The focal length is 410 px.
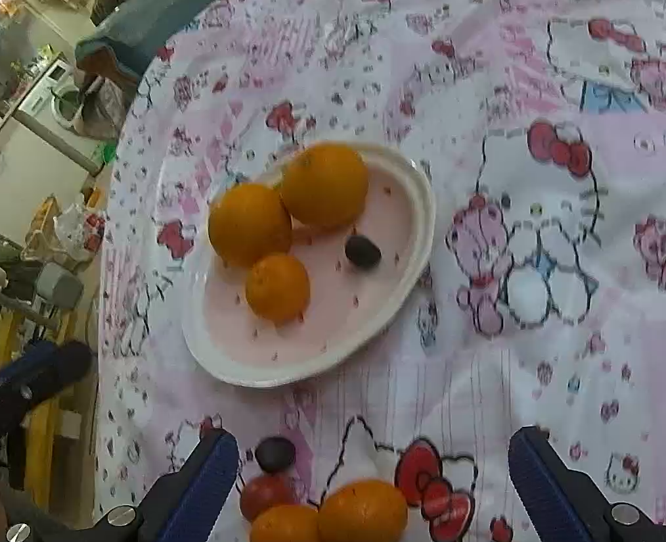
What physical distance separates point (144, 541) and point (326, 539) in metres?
0.126

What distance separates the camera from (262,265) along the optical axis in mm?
263

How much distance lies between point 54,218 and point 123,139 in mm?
1706

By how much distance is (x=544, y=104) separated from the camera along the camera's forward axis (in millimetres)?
234

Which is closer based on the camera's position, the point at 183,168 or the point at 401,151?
the point at 401,151

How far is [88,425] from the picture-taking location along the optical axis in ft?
4.088

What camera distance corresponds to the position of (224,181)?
379mm

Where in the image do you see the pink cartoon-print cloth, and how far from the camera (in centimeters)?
(652, 217), 17.1 centimeters

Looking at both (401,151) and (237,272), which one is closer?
(401,151)

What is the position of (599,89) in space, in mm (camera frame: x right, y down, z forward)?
(183, -138, 222)

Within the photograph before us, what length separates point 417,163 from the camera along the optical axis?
278 mm

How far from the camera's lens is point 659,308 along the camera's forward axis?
6.01 inches

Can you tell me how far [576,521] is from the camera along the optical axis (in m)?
0.057

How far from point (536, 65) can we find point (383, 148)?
0.474 feet

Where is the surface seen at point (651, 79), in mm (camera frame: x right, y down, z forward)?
(219, -149, 200)

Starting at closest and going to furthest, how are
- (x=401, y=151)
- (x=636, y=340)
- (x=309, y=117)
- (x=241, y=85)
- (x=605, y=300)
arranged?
(x=636, y=340), (x=605, y=300), (x=401, y=151), (x=309, y=117), (x=241, y=85)

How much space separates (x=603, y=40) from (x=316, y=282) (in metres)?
0.306

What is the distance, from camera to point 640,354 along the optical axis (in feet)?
0.477
